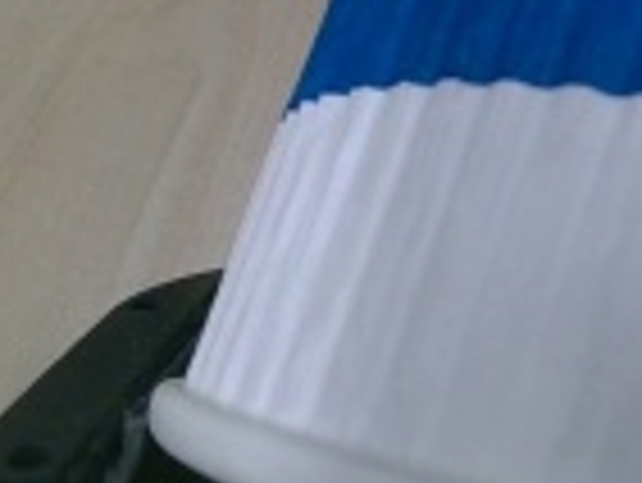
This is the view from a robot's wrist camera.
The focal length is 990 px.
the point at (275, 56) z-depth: 0.220 m.
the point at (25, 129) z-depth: 0.221 m.
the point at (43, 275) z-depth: 0.207 m.
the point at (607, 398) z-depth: 0.053 m.
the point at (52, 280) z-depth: 0.206 m.
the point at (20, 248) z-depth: 0.210 m.
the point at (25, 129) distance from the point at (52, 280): 0.035 m.
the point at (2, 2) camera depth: 0.234 m.
